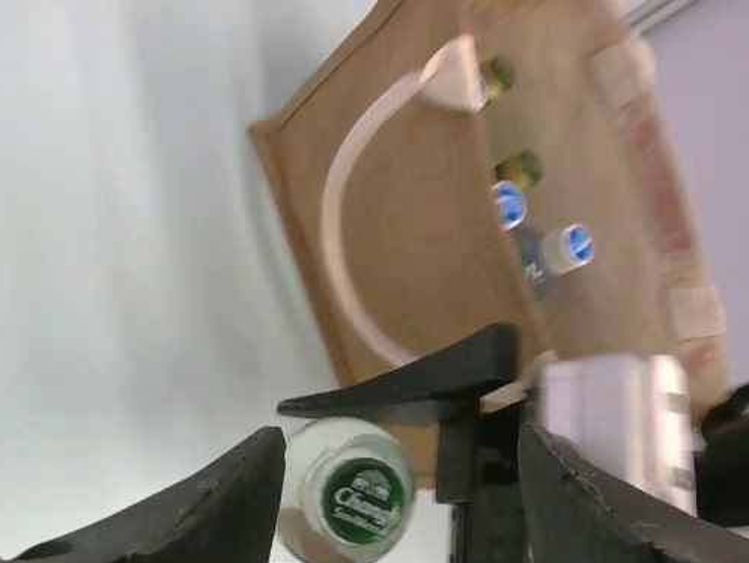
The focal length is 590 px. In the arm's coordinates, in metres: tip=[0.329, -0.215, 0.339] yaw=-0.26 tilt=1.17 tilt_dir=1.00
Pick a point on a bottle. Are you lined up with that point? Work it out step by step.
Bottle: pixel (349, 473)
Where the gripper would land if it went straight down: (132, 462)
Error right in the picture ≈ 0.029 m
Error up in the picture ≈ -0.009 m
Picture right, in the arm's axes = (cos(yaw), sin(yaw)) = (cos(-0.26), sin(-0.26)) = (0.966, -0.257)
Picture up, in the arm's axes = (-sin(yaw), cos(yaw)) = (0.257, 0.966)
Move = error right · picture right + error up · picture up = 0.029 · (0.966, -0.257) + (-0.009) · (0.257, 0.966) = (0.026, -0.016) m
Goal = tip + move = (0.329, -0.215) + (0.026, -0.016) = (0.355, -0.231) m
Length of the move = √(0.026² + (-0.016)²) = 0.031 m
Lined up (within 0.02 m)? 0.031 ≥ 0.02, so no
